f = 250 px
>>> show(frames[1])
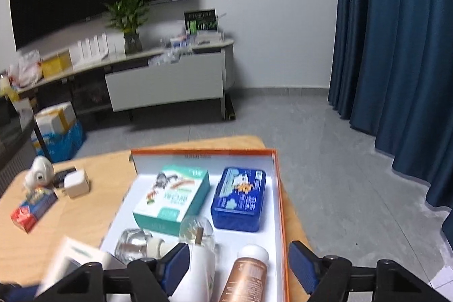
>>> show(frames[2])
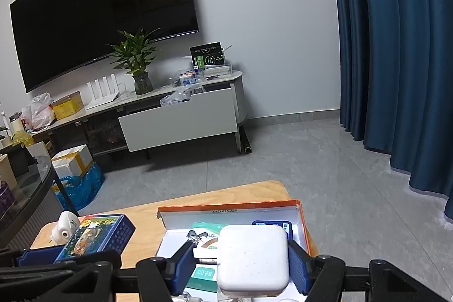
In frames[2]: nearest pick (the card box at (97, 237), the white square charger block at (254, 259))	The white square charger block
